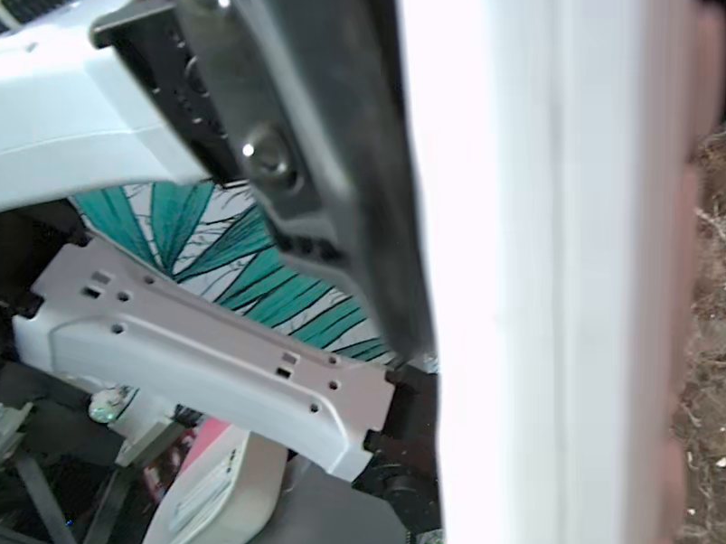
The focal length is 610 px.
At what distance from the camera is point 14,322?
0.370 m

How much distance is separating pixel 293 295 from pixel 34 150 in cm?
49.7

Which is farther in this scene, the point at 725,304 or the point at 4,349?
the point at 725,304

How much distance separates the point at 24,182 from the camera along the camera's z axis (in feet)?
0.948

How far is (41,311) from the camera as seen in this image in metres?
0.371

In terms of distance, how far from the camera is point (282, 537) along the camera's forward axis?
2.425 ft

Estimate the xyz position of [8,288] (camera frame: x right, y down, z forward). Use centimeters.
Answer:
(-16.7, 1.3, 37.2)

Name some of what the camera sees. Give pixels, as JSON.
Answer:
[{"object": "remote control", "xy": [560, 378]}]

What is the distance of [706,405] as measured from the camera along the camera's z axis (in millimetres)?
374

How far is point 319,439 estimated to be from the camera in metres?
0.385

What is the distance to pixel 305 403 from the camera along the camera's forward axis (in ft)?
1.258

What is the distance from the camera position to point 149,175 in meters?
0.260

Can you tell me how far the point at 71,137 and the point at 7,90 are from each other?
0.067 feet

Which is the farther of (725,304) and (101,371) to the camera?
(725,304)

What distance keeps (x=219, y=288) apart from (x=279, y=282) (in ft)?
0.214

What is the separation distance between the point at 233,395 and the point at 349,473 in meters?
0.081

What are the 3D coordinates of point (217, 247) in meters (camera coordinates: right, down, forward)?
(-0.143, -0.018, 0.742)
